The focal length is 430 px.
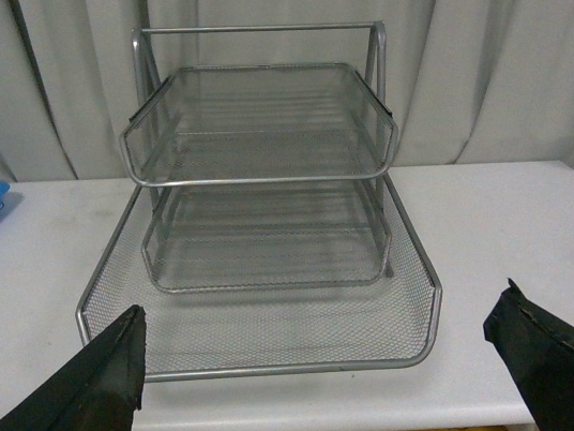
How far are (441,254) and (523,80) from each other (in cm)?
33.4

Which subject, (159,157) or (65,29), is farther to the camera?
(65,29)

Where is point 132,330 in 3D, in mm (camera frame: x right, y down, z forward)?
(-33, 24, 89)

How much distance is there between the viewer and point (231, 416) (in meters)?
0.365

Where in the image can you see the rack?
(258, 178)

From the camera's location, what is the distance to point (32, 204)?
66.6cm

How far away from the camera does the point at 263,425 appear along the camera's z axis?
1.189 ft

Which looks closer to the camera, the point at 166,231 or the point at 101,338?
the point at 101,338

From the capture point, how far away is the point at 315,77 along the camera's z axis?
66.7cm

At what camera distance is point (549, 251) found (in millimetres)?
570

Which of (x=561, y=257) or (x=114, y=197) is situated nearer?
(x=561, y=257)

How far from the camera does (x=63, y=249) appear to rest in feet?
1.858

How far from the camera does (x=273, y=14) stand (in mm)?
611

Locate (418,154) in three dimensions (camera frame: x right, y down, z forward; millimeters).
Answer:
(229, -106, 757)

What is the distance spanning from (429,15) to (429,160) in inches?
9.55

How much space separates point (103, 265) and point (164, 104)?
29.1cm

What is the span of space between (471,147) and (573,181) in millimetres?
168

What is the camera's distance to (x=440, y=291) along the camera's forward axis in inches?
12.30
